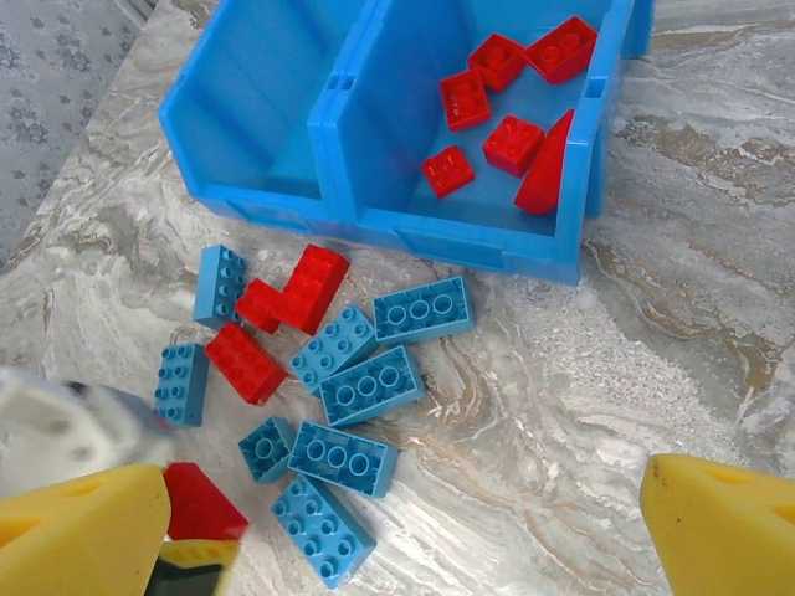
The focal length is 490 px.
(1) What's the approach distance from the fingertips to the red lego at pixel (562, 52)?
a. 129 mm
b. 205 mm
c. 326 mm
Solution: c
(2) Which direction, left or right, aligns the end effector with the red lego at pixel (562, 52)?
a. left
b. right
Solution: b
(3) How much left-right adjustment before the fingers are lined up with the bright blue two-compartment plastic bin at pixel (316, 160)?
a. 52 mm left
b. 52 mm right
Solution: a
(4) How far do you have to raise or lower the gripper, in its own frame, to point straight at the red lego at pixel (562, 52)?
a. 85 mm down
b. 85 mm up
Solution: b
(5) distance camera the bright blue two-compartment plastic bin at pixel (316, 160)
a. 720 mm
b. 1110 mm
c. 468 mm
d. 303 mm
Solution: d
